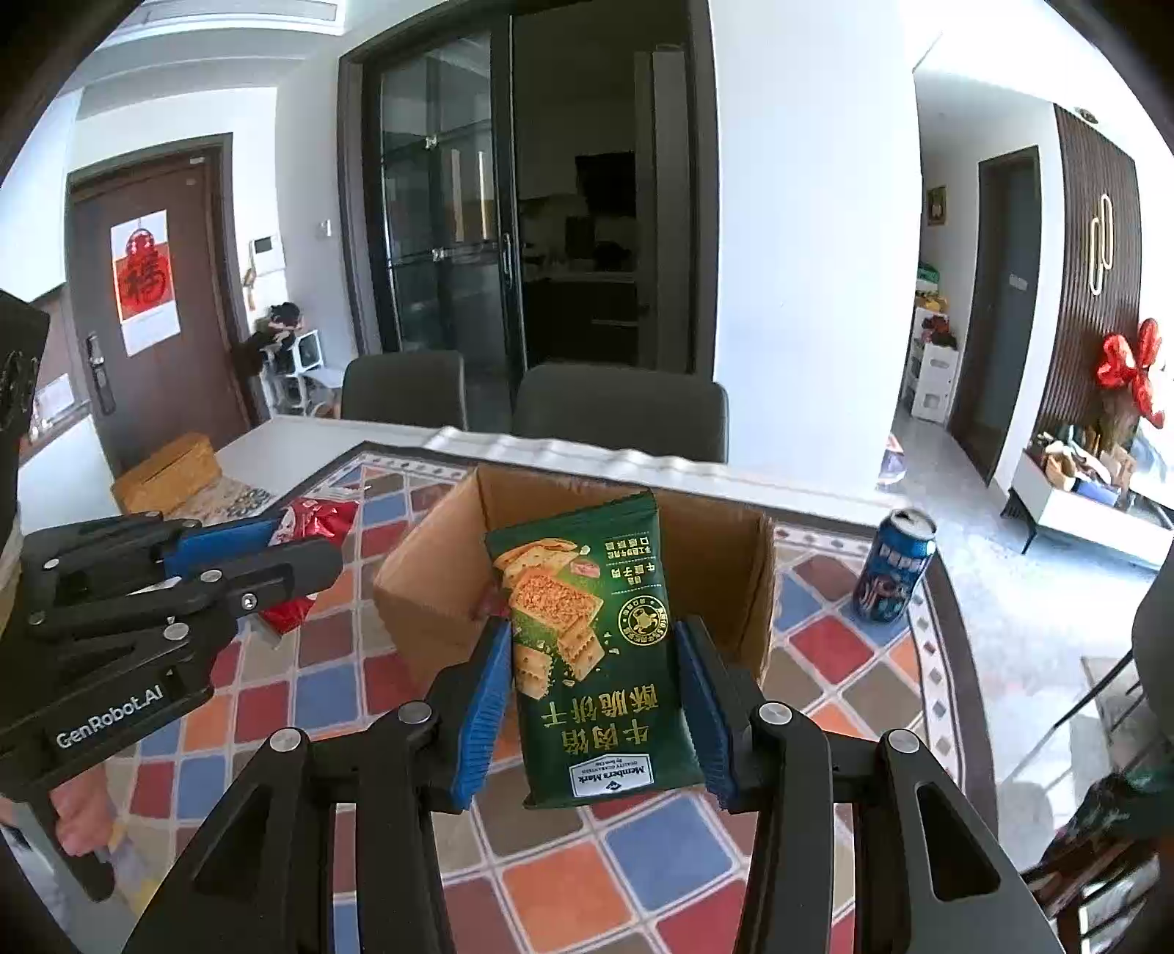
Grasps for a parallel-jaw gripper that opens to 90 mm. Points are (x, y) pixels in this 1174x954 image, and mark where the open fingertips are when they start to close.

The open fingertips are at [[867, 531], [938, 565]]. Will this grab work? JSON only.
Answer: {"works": true}

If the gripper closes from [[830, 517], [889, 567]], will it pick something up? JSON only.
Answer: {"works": false, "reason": "slips"}

